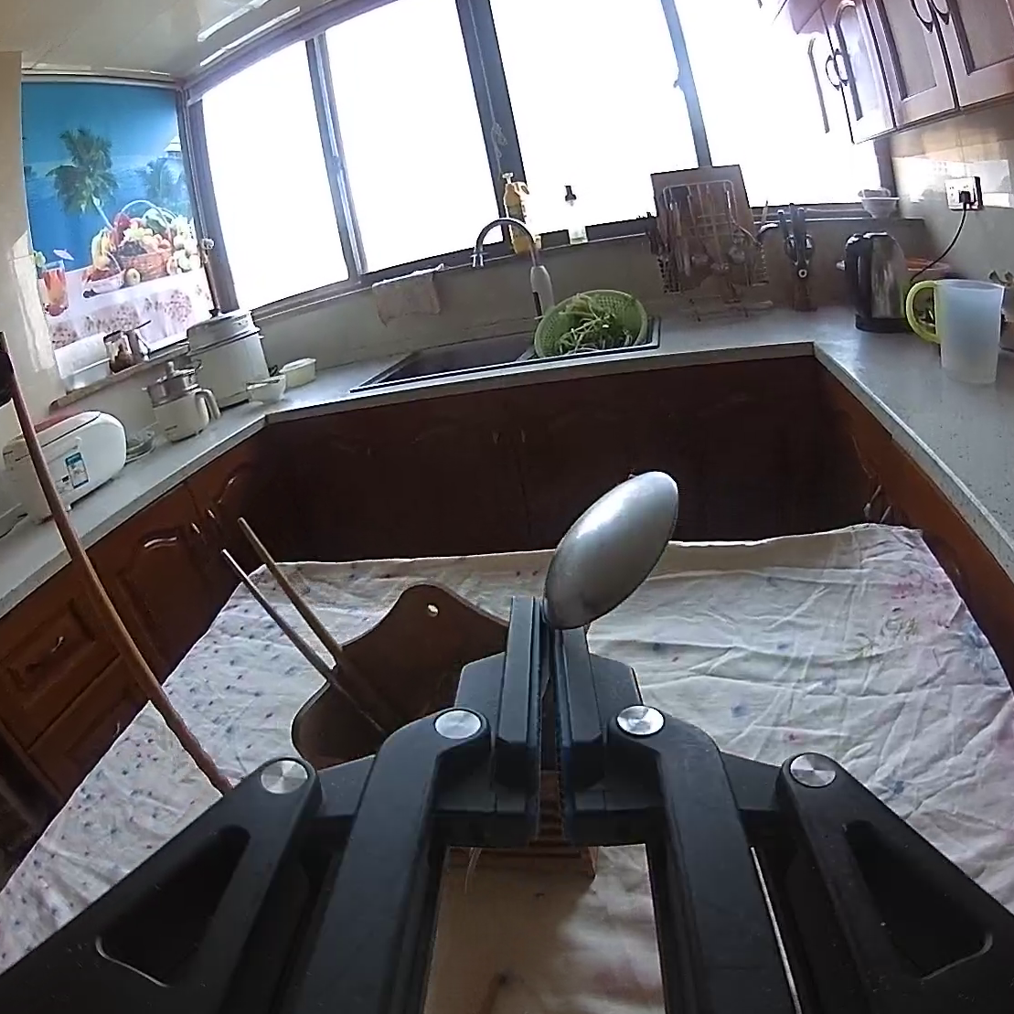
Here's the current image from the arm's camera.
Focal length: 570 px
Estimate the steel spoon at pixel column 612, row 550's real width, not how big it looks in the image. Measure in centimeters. 1.8
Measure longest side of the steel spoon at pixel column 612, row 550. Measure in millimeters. 37
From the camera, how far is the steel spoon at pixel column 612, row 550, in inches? 4.1
